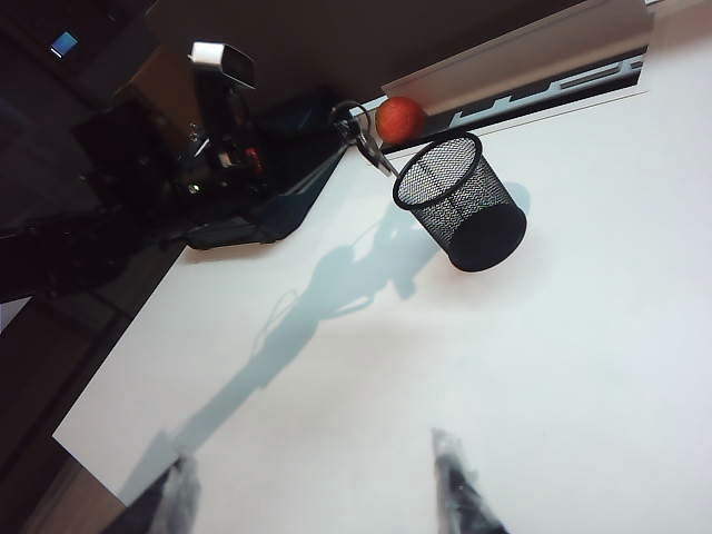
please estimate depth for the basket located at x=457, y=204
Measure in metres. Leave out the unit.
0.433
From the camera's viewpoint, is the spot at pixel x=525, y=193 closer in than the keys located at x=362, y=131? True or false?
false
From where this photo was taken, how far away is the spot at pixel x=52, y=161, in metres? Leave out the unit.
2.716
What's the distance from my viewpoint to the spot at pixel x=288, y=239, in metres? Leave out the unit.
0.790
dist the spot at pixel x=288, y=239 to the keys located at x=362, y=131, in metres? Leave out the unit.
0.403
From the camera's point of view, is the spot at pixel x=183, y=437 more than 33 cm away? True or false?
true
